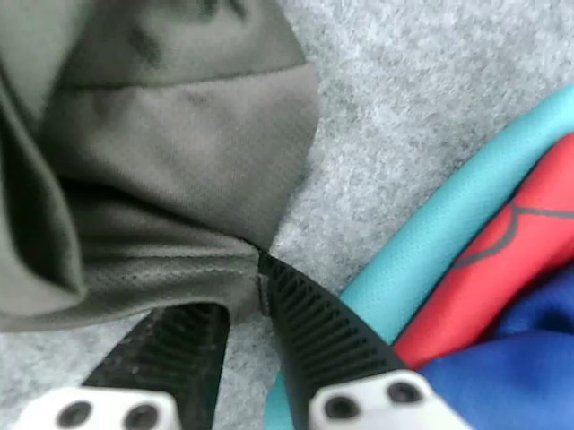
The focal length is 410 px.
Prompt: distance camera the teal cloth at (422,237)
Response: Maybe 118 mm.

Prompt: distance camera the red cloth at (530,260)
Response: Maybe 102 mm.

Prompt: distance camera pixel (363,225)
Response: Maybe 126 mm.

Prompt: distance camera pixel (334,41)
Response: Maybe 110 mm.

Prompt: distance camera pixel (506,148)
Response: Maybe 116 mm.

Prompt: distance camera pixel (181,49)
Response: Maybe 97 mm.

